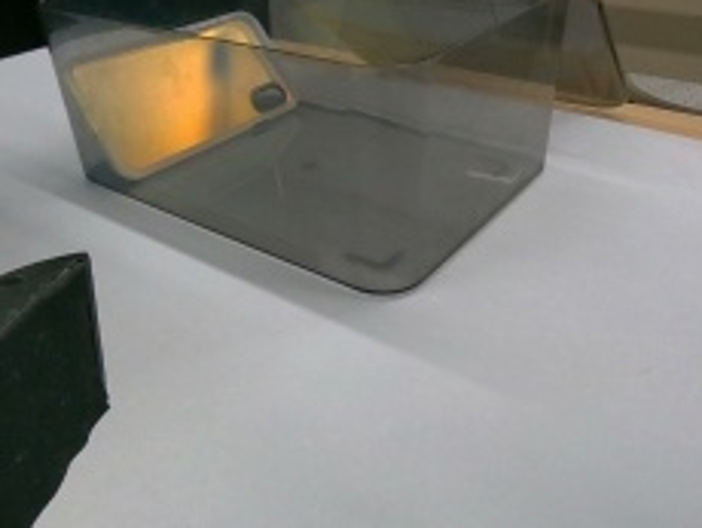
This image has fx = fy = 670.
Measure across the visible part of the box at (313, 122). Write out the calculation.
Real span ≈ 25.1 cm
Endpoints: (68, 107), (546, 137)
Apparent span = √((546 - 68)² + (137 - 107)²) = 479 px
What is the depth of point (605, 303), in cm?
26.8
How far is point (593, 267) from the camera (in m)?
0.291
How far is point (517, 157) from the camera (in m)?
0.325
